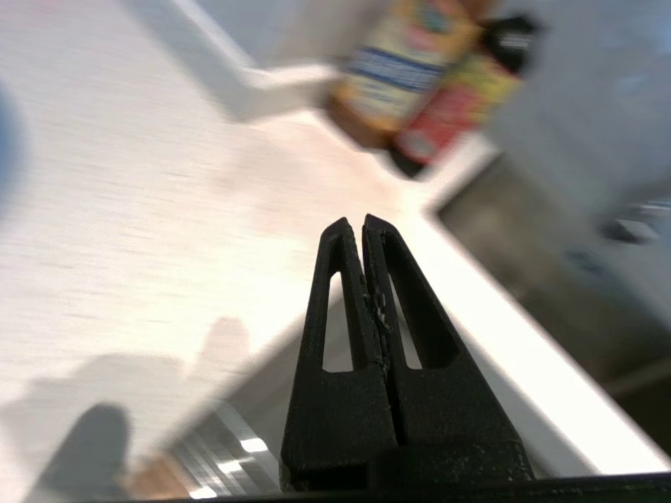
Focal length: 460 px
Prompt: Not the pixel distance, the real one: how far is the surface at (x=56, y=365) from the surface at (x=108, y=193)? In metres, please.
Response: That's roughly 0.119 metres.

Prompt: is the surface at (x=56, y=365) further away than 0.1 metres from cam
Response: Yes

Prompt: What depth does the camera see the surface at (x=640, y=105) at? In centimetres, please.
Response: The camera is 69.1 centimetres from the surface at (x=640, y=105).

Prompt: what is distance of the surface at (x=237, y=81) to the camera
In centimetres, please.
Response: 40.0 centimetres.

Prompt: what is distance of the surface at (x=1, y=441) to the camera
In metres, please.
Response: 0.192 metres or so.

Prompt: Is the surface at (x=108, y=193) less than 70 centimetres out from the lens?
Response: Yes

